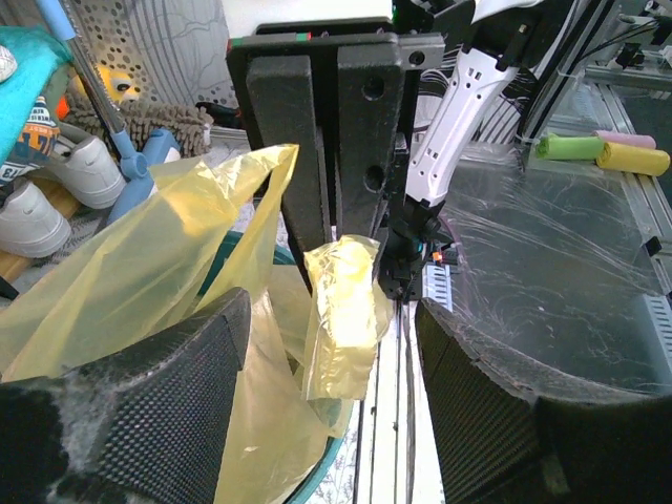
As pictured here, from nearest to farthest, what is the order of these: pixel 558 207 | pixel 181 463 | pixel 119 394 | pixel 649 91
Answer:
1. pixel 119 394
2. pixel 181 463
3. pixel 558 207
4. pixel 649 91

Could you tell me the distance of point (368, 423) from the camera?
0.543m

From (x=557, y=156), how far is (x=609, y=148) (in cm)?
10.9

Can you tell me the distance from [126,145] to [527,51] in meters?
0.573

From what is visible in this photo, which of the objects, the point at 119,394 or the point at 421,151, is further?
the point at 421,151

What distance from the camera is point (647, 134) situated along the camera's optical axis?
0.953 m

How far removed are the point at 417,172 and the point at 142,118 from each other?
52.3cm

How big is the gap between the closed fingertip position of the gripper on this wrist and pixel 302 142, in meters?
0.058

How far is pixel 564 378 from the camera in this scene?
0.079m

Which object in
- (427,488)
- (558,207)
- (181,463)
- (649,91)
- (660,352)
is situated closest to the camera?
(181,463)

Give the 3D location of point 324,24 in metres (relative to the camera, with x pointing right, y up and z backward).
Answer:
(-0.004, 0.080, -0.138)

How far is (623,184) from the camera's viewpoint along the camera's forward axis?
33.21 inches

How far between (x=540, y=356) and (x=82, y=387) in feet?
2.176

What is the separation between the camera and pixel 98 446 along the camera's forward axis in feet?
0.195

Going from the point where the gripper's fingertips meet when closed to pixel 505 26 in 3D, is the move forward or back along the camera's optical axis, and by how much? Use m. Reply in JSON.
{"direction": "forward", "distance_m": 0.308}

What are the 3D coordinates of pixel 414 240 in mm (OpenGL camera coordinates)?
(117, 26, -614)

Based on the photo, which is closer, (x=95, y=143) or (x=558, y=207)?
(x=95, y=143)

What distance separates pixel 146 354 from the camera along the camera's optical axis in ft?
0.285

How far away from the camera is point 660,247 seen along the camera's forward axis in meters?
0.732

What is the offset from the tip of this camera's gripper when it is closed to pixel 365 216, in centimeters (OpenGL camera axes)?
(1.4, 3.3, -1.9)

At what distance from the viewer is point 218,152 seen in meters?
0.802

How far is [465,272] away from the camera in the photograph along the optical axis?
27.06 inches

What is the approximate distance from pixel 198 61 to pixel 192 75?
0.037 m

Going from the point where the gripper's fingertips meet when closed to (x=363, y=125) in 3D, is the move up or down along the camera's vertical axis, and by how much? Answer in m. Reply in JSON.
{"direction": "up", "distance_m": 0.061}

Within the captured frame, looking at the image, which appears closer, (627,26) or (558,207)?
(627,26)

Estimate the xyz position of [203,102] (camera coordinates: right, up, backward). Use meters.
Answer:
(-0.274, 0.321, -0.835)

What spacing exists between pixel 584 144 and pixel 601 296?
0.355 metres
